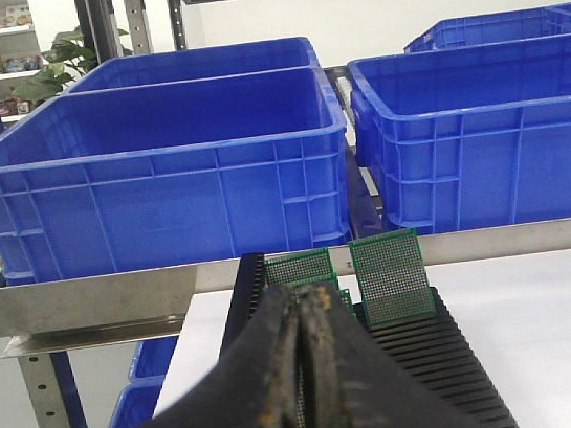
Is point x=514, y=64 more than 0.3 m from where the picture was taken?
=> yes
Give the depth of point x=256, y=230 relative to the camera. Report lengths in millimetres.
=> 591 mm
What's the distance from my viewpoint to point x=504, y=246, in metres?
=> 0.598 m
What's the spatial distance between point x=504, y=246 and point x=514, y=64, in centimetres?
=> 36.3 cm
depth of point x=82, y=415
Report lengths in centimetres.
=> 84.5 cm
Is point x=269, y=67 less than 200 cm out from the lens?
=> yes
